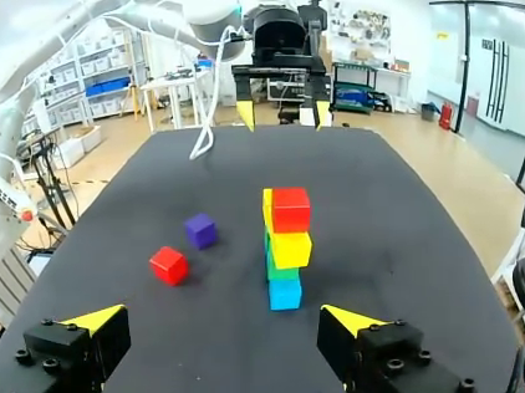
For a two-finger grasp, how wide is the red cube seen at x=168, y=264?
Something like 4.6 cm.

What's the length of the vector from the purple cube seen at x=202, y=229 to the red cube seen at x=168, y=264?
My estimate is 6.8 cm.

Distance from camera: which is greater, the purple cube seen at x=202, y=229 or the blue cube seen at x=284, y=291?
My answer is the purple cube.

